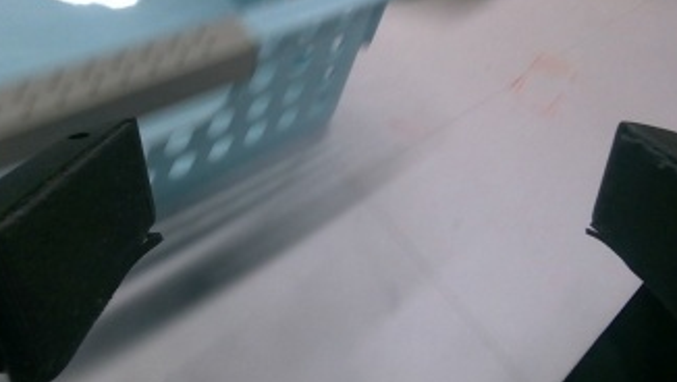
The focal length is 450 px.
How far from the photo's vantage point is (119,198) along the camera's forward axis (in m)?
0.078

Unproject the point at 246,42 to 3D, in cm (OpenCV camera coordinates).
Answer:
(-2.3, -3.7, 11.2)

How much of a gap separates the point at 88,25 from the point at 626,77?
298 millimetres

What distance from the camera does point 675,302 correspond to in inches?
2.80

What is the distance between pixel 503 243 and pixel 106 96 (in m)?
0.162

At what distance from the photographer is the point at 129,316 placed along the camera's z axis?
0.153m

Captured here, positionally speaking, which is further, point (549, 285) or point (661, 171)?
point (549, 285)

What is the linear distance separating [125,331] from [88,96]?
9.0cm

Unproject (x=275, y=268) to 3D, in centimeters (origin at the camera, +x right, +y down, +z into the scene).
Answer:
(-2.4, 2.9, 17.1)

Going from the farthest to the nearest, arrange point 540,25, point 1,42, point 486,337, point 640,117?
point 540,25
point 640,117
point 1,42
point 486,337

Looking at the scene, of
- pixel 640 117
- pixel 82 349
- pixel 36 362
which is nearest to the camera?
pixel 36 362

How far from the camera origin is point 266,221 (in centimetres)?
18.0

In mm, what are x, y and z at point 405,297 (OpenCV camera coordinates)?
(26, 41, 175)

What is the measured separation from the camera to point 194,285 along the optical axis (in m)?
0.162

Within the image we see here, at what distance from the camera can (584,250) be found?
20.1 centimetres

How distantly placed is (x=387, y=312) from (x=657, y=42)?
0.270m

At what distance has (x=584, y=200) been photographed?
0.215 metres

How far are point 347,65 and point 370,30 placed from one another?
1.7 cm

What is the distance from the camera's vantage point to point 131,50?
0.332 feet

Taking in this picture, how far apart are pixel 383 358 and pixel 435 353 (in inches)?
0.78

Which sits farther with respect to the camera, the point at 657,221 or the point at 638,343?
the point at 638,343

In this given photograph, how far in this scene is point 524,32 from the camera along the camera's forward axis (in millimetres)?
272

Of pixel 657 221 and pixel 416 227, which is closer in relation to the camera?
pixel 657 221
